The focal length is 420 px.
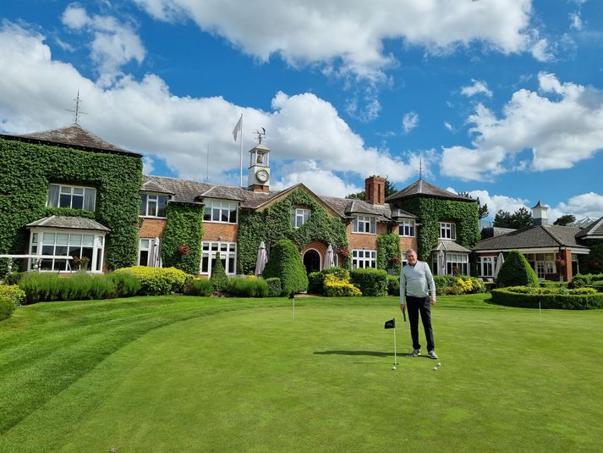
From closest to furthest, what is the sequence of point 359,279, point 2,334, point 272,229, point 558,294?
point 2,334 < point 558,294 < point 359,279 < point 272,229

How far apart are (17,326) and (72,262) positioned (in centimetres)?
1559

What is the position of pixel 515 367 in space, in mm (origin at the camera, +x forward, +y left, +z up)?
(7141, -3676, -2426)

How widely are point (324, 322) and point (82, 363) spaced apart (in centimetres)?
717

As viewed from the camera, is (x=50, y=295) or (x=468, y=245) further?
(x=468, y=245)

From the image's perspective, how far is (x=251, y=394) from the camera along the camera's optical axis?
5.54m

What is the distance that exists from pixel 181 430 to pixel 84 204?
90.3 feet

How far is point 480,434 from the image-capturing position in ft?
14.1

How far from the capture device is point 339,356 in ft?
25.8

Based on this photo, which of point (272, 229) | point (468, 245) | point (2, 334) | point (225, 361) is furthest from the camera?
point (468, 245)

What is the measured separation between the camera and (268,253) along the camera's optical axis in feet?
111

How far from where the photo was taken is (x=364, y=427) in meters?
4.45

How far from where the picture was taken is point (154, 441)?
4.20 meters

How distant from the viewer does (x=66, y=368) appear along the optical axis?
7262 mm

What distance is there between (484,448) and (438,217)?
41.9m

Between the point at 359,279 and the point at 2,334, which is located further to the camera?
the point at 359,279

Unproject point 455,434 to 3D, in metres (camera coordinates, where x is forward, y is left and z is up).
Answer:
(4.29, -1.59, -2.14)

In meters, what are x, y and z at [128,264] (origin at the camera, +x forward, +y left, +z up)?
(28.61, 11.88, -2.62)

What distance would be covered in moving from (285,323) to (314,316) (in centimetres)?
225

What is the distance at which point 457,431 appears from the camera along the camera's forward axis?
437 cm

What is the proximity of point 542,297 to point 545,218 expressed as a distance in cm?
3702

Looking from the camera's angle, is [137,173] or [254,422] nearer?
[254,422]

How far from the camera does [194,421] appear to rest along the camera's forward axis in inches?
184
